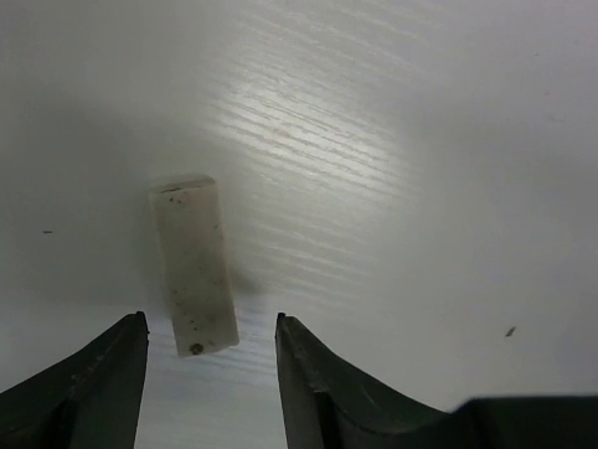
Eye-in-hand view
End to end, the whitish rectangular eraser spans about 5.5 cm.
The physical width of the whitish rectangular eraser comes out to 1.9 cm.
The whitish rectangular eraser has a depth from the camera of 14.3 cm.
